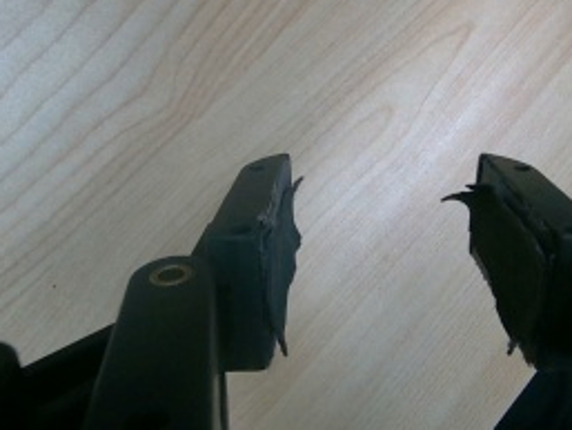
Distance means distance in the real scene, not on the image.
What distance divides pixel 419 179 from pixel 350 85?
4.5cm

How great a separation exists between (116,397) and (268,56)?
0.462 ft

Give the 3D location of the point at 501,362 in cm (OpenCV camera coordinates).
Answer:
(9.2, 6.3, 19.7)

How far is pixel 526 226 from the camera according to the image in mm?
81

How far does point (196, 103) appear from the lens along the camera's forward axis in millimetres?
172

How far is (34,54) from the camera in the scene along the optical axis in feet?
0.538

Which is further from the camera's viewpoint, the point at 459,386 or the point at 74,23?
the point at 459,386

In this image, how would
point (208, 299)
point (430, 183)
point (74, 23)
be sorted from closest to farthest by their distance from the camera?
point (208, 299)
point (74, 23)
point (430, 183)

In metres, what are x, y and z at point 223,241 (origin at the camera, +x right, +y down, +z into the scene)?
(-0.010, 0.004, 0.081)

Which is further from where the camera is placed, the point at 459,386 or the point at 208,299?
the point at 459,386

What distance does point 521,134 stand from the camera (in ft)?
0.630

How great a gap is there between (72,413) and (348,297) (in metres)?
0.126

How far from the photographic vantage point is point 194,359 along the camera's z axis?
0.203 ft

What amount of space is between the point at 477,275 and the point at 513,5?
113 millimetres

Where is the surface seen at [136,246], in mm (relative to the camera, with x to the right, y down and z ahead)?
(-50, 10, 172)

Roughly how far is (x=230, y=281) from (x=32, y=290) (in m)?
0.112

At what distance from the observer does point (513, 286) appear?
0.086 metres

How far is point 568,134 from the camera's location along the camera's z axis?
19.6 cm

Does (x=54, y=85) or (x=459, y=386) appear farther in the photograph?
(x=459, y=386)

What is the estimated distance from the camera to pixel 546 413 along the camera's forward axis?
0.941 feet

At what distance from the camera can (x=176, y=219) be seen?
17.4 cm

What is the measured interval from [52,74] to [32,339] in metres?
0.086

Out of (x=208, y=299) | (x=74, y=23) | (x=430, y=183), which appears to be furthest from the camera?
(x=430, y=183)
